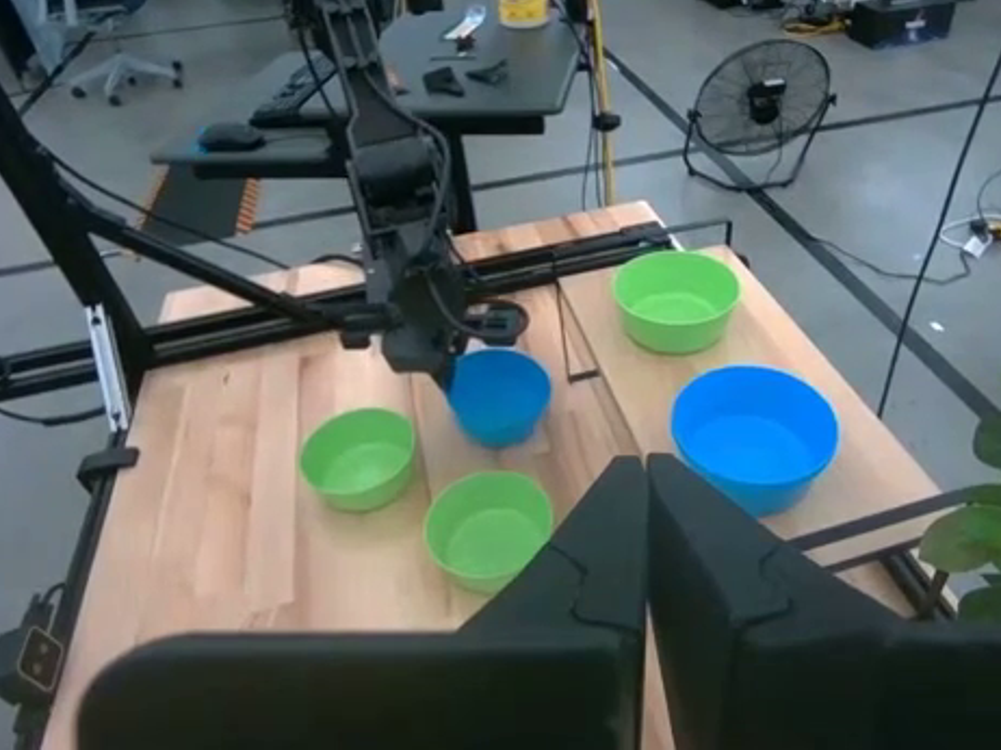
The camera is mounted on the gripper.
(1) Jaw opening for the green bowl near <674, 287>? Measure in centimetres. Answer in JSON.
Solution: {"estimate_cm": 11.5}
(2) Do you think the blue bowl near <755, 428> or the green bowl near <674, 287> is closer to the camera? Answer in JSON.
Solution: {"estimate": "blue bowl"}
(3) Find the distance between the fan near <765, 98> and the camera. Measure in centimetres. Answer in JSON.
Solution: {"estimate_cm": 282.9}
